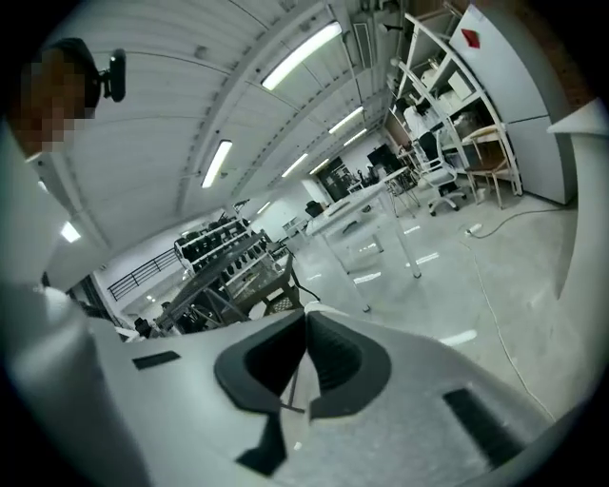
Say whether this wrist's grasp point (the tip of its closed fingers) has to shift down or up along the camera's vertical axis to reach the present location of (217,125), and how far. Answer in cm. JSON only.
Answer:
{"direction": "up", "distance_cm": 176.3}

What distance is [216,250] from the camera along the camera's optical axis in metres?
3.15

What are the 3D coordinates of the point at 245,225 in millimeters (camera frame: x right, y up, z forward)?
(-1795, 409, 4106)

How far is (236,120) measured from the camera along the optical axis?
193.0 cm

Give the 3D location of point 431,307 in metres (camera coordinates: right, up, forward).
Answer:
(0.800, -0.434, 0.682)

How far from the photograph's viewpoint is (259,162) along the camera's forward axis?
3.71m

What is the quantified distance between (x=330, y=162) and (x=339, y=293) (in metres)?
4.83

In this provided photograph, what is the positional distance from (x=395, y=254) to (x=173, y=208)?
4.64 m

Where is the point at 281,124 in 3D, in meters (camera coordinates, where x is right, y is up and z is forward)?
(-0.571, 2.702, 2.789)

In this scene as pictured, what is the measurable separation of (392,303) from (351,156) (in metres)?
5.33

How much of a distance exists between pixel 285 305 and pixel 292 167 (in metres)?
4.64

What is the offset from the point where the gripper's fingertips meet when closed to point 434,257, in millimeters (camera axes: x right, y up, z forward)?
(1129, -103, 887)

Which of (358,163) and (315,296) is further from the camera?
(358,163)

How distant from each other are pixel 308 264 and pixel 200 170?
3.08m

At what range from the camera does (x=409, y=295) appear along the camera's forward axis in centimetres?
88.4

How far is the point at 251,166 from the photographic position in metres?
3.58

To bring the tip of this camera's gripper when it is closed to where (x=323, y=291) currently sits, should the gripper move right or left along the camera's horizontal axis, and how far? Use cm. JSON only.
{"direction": "right", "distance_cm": 22.5}

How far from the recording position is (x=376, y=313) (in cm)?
95.0

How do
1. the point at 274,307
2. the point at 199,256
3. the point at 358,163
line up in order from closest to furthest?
the point at 274,307
the point at 199,256
the point at 358,163

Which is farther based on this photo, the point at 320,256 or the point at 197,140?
the point at 320,256

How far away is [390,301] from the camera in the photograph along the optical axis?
0.96 metres

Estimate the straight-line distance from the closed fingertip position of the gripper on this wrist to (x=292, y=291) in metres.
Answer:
0.98

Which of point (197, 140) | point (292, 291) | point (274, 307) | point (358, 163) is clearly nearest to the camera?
point (292, 291)

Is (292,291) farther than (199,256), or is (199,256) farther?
(199,256)

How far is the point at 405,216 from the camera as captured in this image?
202.2cm

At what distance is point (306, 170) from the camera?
4948 mm

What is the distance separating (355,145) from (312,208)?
3060 mm
